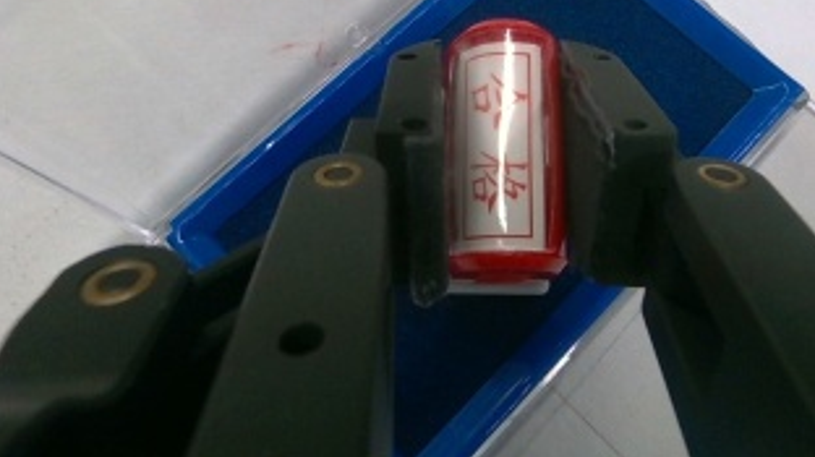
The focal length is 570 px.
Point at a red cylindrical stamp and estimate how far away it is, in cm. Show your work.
Position in the image: (502, 53)
Edge pixels: (500, 19), (508, 291)
Apparent size = √((508 - 500)² + (291 - 19)²) = 272 px
True size ≈ 5.1 cm
Distance from the camera = focal length × true size / apparent size = 570 × 5.1 / 272 = 10.7 cm
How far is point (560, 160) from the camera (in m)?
0.105
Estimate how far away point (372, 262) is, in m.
0.064
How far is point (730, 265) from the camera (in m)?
0.063
